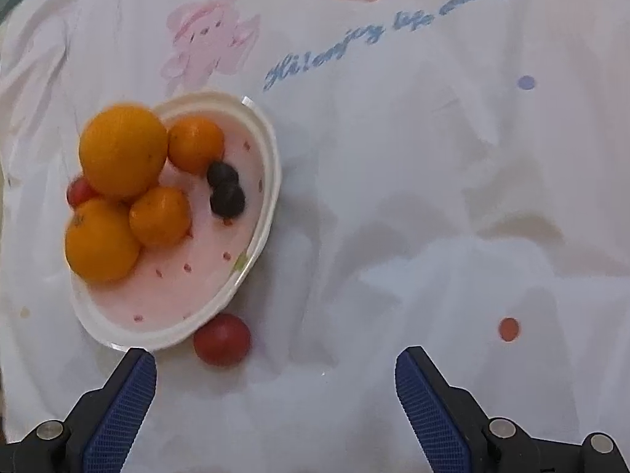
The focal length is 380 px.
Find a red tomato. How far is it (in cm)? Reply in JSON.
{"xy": [223, 342], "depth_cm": 20.5}
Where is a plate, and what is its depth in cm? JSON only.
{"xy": [175, 289], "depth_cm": 25.4}
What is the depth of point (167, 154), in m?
0.25
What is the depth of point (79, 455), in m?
0.07
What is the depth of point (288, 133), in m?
0.24
